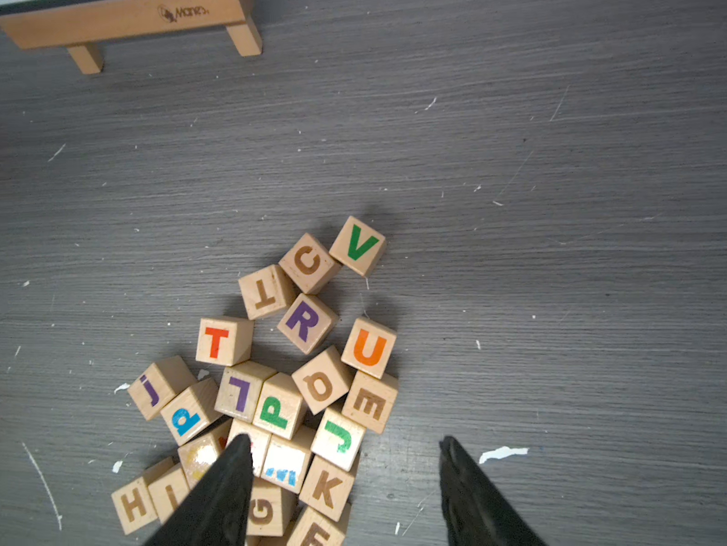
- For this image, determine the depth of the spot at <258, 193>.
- I'd say 253 millimeters.
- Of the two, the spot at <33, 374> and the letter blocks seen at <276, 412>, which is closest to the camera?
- the letter blocks seen at <276, 412>
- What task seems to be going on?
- A gripper seems to be about to pick up or arrange wooden letter blocks.
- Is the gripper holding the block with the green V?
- No, the green V block is resting on the dark surface.
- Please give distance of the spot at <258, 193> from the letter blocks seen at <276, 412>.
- It comes to 159 millimeters.
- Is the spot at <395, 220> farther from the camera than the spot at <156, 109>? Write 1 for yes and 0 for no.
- 0
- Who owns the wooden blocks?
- Can't tell from the photo.
